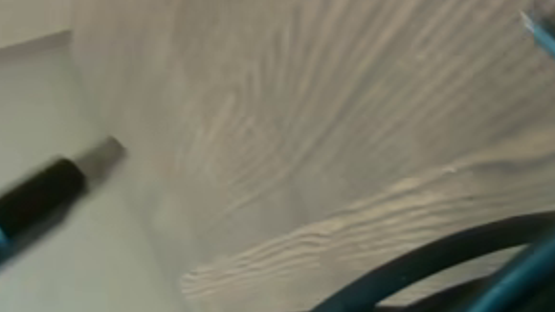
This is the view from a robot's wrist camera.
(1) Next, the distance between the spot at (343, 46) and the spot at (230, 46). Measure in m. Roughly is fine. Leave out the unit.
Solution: 0.14
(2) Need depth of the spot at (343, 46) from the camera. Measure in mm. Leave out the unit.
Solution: 353
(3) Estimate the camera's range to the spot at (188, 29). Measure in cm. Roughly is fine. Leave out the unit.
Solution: 53
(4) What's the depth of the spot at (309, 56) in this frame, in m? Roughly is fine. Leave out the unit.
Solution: 0.38
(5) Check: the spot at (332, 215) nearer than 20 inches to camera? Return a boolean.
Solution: True
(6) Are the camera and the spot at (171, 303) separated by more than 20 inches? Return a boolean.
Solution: True
